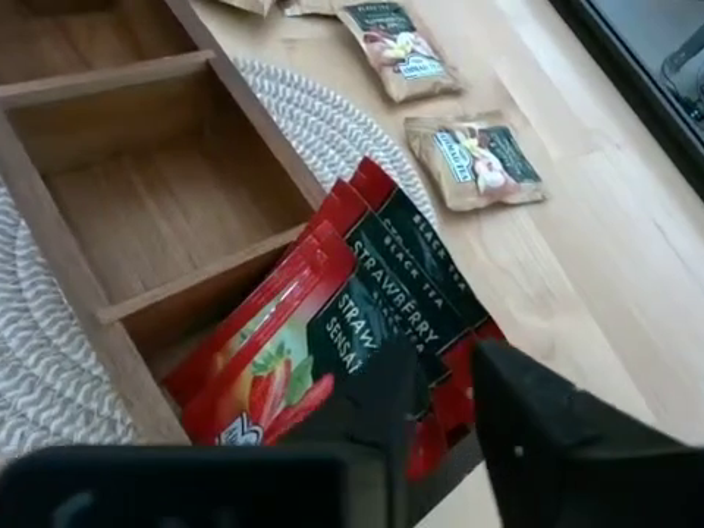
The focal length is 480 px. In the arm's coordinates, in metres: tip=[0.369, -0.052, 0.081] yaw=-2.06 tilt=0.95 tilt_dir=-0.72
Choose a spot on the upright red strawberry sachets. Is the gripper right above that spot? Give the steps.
Upright red strawberry sachets: at (327, 345)
Going straight down, the gripper lands at: (424, 363)
Offset right in the picture ≈ -0.021 m
Offset up in the picture ≈ 0.009 m
Picture right, in the arm's axes = (cos(yaw), sin(yaw)) = (cos(-2.06), sin(-2.06)) = (-0.470, -0.883)
Picture up, in the arm's axes = (-sin(yaw), cos(yaw)) = (0.883, -0.470)
Move = offset right × picture right + offset up × picture up = -0.021 × (-0.470, -0.883) + 0.009 × (0.883, -0.470) = (0.018, 0.014) m
Target = tip + move = (0.369, -0.052) + (0.018, 0.014) = (0.387, -0.038) m
Distance to move = √(0.018² + 0.014²) = 0.023 m
Lined up (within 0.02 m)? 0.023 ≥ 0.02, so no
